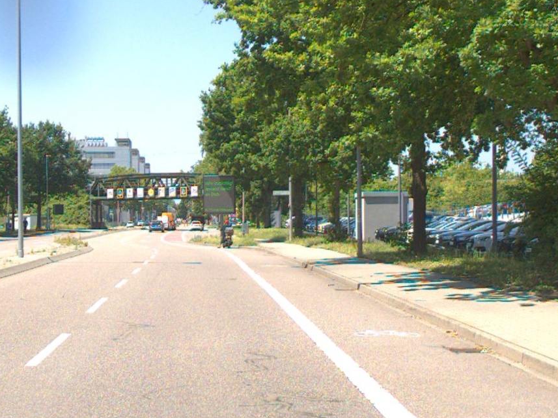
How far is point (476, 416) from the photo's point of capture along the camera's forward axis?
8634 millimetres

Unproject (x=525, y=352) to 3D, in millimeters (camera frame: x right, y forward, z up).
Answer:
(2756, 12002, -1535)

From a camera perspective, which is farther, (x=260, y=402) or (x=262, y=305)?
(x=262, y=305)

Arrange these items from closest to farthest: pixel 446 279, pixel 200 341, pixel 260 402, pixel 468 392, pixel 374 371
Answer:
1. pixel 260 402
2. pixel 468 392
3. pixel 374 371
4. pixel 200 341
5. pixel 446 279

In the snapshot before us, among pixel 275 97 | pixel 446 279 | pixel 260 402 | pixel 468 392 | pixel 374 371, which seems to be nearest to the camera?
pixel 260 402

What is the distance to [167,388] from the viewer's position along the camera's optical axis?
932 cm

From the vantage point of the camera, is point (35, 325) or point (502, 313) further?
point (502, 313)

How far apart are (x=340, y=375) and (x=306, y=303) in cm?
901

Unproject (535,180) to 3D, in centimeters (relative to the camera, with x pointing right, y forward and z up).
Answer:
(532, 2221, 56)

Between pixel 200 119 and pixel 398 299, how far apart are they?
56.0 meters

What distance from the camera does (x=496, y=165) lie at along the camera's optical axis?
2838cm

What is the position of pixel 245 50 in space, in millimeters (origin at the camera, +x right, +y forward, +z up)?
(-1065, 32952, 4736)

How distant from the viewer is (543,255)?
21402mm

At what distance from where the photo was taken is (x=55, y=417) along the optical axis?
8.08 m

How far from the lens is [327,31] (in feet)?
71.1

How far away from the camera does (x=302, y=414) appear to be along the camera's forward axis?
27.8 feet

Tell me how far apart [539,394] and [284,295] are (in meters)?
12.0

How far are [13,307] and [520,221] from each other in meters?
10.8

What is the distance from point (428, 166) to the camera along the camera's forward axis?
31.7 m

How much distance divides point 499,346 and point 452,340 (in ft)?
3.10

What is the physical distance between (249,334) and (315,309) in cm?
405

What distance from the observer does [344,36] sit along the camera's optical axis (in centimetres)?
2629

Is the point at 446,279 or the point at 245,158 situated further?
the point at 245,158
